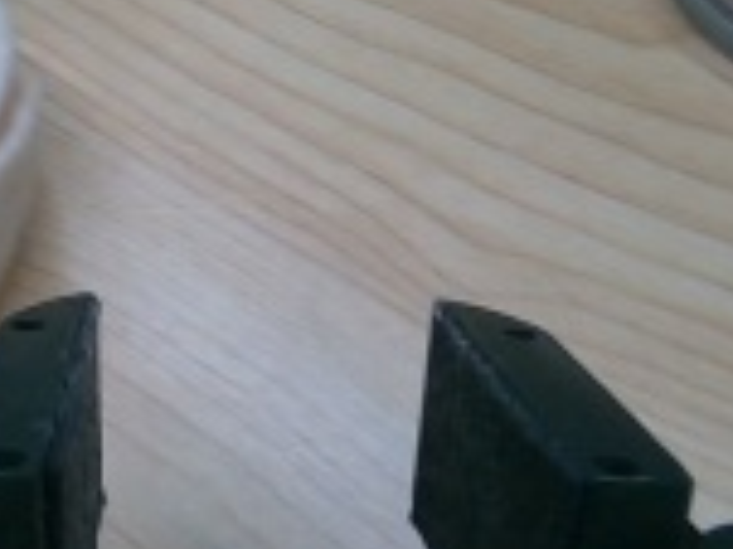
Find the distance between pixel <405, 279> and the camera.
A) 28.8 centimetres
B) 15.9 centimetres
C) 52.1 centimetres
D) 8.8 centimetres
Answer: B) 15.9 centimetres
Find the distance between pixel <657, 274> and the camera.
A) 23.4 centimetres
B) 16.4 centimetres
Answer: B) 16.4 centimetres
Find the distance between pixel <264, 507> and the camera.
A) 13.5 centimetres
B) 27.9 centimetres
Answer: A) 13.5 centimetres
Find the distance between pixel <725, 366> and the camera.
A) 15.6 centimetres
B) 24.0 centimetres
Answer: A) 15.6 centimetres
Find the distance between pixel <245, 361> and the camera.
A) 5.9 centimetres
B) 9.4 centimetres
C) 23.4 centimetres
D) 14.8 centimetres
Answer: D) 14.8 centimetres
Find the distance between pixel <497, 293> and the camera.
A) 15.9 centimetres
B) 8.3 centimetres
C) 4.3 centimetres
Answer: A) 15.9 centimetres
